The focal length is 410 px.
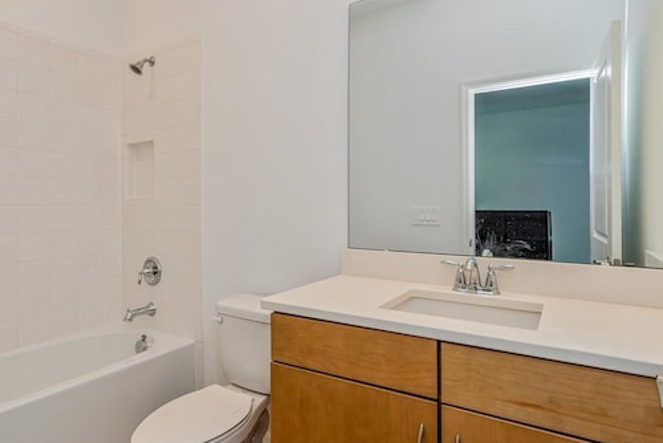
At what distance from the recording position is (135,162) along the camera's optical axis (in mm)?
2532

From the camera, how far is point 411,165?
1.64 metres

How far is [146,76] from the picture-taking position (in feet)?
7.89

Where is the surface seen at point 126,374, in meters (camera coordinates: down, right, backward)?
(0.71, -0.96, -1.90)

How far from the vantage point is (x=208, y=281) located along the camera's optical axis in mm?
2173

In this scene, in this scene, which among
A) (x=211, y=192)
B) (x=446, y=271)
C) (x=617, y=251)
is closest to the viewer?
(x=617, y=251)

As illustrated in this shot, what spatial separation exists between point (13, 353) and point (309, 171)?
1749 millimetres

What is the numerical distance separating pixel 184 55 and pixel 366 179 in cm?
131

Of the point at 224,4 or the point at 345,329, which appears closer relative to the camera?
the point at 345,329

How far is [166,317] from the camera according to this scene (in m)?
2.33

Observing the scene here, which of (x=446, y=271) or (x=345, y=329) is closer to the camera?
(x=345, y=329)

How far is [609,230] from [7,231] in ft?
8.51

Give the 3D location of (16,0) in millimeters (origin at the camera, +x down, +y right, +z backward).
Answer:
(-1140, -1626, -2044)

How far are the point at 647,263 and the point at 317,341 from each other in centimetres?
99

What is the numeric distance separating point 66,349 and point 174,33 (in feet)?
6.06

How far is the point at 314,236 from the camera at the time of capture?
1858 mm

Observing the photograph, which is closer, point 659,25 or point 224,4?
point 659,25

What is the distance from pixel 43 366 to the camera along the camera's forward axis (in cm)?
213

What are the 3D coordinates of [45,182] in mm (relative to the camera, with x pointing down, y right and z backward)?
(-214, -1556, -2182)

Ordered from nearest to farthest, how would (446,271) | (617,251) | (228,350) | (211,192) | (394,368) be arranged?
(394,368)
(617,251)
(446,271)
(228,350)
(211,192)

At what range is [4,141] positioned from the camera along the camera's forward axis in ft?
6.61

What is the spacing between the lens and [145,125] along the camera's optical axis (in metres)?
2.40

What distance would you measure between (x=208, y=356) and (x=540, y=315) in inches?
64.4
